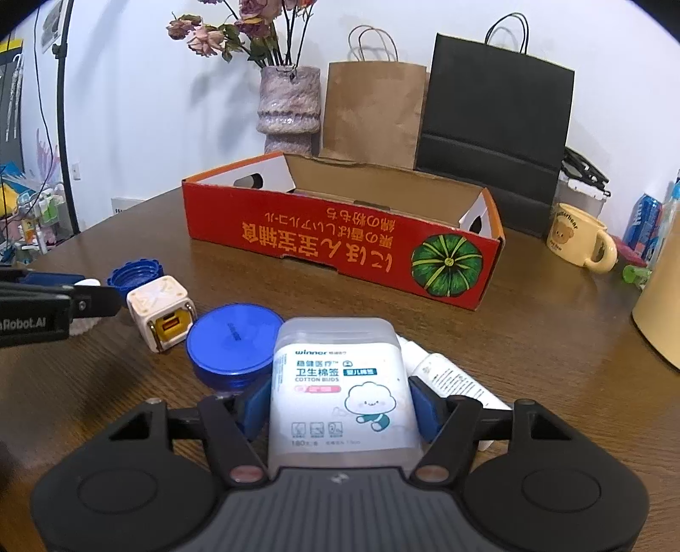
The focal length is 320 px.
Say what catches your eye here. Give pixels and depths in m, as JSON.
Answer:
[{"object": "white tube", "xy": [451, 378], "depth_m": 0.163}]

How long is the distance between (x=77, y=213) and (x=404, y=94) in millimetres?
1685

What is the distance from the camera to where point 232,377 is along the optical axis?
0.548ft

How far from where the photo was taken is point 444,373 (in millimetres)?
166

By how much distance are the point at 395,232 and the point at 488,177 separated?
34.7cm

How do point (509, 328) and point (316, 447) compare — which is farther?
point (509, 328)

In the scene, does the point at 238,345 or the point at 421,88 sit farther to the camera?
the point at 421,88

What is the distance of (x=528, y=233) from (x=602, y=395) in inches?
15.03

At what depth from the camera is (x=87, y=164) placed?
0.981 m

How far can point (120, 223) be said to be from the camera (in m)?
0.387

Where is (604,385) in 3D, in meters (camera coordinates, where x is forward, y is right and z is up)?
(0.196, 0.228, -0.069)

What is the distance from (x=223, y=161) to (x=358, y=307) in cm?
74.4

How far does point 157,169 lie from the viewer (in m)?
0.870

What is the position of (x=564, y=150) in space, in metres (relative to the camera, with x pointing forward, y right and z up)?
(0.389, 0.379, 0.266)

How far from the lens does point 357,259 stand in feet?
0.923

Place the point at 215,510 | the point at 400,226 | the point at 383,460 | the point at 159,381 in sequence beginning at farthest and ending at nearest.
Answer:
the point at 400,226, the point at 159,381, the point at 383,460, the point at 215,510

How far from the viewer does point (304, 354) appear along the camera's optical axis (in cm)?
13.2

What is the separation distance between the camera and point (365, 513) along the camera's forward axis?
46 mm
